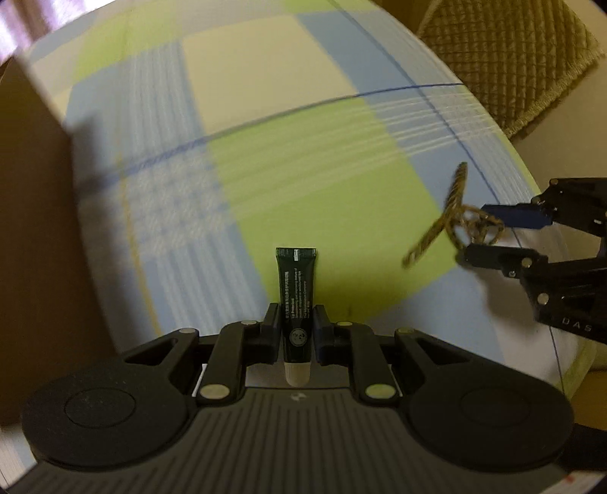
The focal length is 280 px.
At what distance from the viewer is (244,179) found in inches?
7.63

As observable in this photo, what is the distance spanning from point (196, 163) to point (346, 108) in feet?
0.445

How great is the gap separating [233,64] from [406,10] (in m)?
0.779

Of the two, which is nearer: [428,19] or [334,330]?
[334,330]

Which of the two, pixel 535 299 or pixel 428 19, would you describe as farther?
pixel 428 19

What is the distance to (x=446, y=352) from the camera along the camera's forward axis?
0.250 ft

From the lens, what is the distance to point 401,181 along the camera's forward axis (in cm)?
20.7

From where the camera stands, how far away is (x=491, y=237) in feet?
0.645

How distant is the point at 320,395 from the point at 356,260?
12.8 centimetres

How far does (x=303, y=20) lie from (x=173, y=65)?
171 millimetres

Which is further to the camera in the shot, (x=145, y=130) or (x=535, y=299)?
(x=145, y=130)

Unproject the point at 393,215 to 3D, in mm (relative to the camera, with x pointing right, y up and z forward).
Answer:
(69, 19, 197)

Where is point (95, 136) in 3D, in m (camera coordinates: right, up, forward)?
(-0.183, 0.095, 0.194)

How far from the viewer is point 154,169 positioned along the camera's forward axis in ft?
0.622

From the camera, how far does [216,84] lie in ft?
0.730

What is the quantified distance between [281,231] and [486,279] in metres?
0.166

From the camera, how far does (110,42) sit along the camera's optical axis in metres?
0.242

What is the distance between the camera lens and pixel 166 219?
178 millimetres

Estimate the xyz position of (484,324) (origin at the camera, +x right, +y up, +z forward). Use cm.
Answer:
(14.2, -6.3, 17.5)

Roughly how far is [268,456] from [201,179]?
182mm

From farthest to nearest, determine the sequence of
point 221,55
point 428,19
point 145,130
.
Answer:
point 428,19
point 221,55
point 145,130

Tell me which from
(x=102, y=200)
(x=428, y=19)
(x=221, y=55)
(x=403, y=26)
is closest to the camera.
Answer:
(x=102, y=200)

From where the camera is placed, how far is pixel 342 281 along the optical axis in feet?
0.581
